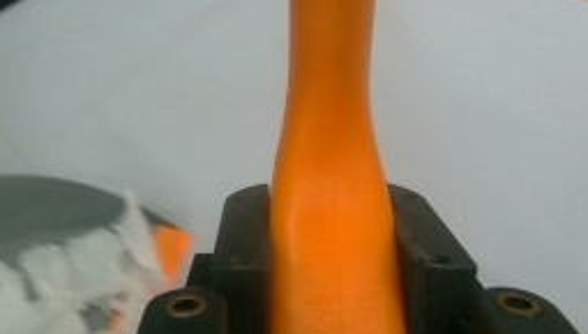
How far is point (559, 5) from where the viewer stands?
0.300 m

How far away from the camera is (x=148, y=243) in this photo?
0.762 feet

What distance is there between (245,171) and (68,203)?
9.0 cm

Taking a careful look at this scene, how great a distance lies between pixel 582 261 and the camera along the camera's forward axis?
20.4 cm

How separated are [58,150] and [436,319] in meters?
0.266

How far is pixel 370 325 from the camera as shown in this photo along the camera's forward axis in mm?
75

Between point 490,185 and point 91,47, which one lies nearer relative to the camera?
point 490,185

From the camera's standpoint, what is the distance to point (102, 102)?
0.307m

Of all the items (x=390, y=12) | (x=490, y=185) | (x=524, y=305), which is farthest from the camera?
(x=390, y=12)

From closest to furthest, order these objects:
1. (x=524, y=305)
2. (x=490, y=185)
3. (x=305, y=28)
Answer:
(x=524, y=305)
(x=305, y=28)
(x=490, y=185)

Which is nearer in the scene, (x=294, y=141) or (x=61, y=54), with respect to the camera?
(x=294, y=141)

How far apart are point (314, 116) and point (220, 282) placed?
43 mm

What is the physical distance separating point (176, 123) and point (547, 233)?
19.6 cm

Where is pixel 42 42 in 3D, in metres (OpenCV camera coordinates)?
(-0.180, -0.089, 0.356)

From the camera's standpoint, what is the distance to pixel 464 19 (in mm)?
304

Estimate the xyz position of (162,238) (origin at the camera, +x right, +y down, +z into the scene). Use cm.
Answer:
(-6.2, 3.4, 23.3)

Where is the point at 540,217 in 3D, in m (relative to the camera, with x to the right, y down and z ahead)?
(0.106, 0.022, 0.218)

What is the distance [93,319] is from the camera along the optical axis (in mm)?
213

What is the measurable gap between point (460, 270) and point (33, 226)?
229 millimetres

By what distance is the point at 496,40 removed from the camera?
290 millimetres

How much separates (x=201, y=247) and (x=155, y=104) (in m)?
0.107

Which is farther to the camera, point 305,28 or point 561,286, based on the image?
point 561,286

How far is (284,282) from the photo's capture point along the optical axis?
8.0 cm
